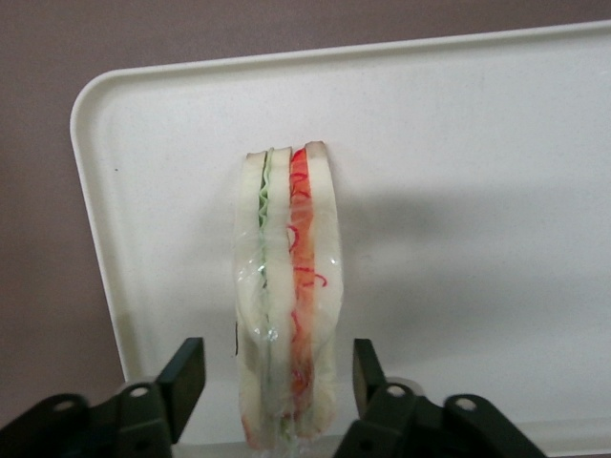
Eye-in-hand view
Prompt: Can you tell how far the tray @ (477, 191) is from the camera?
Response: 22.2 centimetres

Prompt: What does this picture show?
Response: A wrapped sandwich with green and red-orange fillings lies on a white tray, with black gripper fingers reaching in from the bottom.

Prompt: Next, the distance between the sandwich @ (287, 287) and the tray @ (477, 191).
Response: 13.6 centimetres

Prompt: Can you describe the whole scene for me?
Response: A white tray with rounded corners and a raised rim rests on a brownish surface. On it lies a white-bread sandwich in clear wrapping, with layers of green and red-orange filling showing. Two black gripper fingers are visible at the bottom, one on either side of the sandwich.

Prompt: The spot at pixel (481, 357) from the spot at pixel (496, 370), distance?
Response: 1.5 centimetres

Prompt: 7.8 centimetres — is the sandwich @ (287, 287) closer than that to the camera? (Y/N)
Response: N

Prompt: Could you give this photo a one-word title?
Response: Sandwich

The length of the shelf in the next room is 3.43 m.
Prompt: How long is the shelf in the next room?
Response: 3.43 m

